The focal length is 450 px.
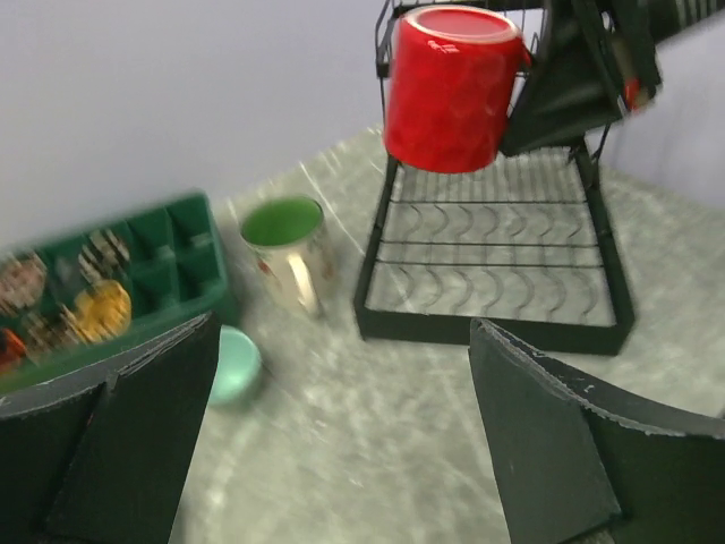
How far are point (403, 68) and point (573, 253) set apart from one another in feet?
1.228

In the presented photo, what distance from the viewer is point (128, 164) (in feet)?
2.126

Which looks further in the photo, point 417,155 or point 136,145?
point 136,145

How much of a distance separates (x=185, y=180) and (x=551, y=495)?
2.400 feet

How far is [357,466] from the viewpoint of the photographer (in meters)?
0.428

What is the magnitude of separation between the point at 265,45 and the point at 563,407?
0.734 m

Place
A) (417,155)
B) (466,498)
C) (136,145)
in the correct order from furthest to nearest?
(136,145) → (466,498) → (417,155)

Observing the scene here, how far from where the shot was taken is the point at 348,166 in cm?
79.8

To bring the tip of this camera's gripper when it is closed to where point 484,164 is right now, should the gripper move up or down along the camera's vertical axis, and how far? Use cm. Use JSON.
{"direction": "up", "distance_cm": 9.6}

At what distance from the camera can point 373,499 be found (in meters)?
0.406

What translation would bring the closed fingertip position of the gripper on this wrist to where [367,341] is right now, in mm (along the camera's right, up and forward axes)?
(14, -62, 379)

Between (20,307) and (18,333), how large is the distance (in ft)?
0.151

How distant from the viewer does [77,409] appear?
0.076 m

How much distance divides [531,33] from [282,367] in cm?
64.7

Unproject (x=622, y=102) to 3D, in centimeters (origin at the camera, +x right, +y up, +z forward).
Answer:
(15.8, 10.4, 26.4)

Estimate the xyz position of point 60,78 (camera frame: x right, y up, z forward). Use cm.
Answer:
(-37.6, 24.5, 54.9)

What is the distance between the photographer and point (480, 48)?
25.7 centimetres

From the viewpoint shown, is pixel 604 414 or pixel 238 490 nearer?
pixel 604 414

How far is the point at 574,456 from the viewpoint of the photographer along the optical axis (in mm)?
76

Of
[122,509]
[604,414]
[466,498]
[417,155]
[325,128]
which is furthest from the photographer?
[325,128]

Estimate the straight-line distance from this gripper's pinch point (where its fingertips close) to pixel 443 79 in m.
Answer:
0.190

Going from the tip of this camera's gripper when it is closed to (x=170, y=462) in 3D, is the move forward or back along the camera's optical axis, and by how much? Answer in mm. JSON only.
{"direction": "back", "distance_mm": 37}

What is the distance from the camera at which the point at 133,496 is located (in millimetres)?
95

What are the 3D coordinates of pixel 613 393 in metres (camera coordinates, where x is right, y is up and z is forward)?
(0.049, -0.023, 0.084)

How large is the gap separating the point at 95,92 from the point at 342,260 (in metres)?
0.395

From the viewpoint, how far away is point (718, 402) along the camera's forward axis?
42.3cm
